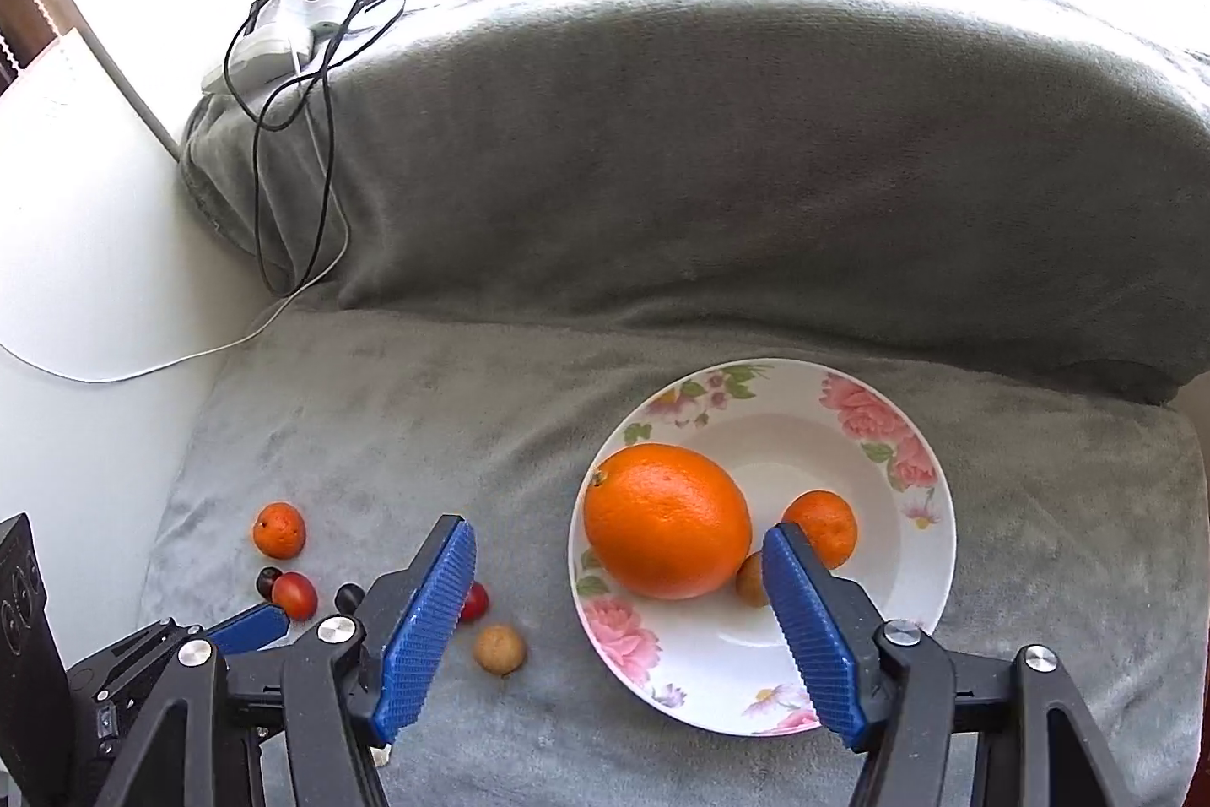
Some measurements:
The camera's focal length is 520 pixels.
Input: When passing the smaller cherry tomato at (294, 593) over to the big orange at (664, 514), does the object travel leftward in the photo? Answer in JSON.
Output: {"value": "no"}
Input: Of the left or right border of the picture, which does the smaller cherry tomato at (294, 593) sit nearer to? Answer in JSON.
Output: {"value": "left"}
